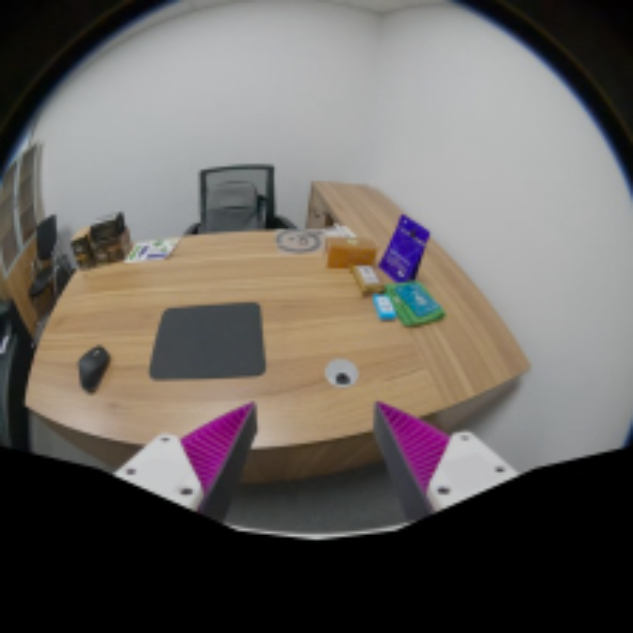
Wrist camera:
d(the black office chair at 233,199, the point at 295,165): 80.5 cm
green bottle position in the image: no green bottle visible
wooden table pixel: 284,298
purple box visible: yes
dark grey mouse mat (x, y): 207,343
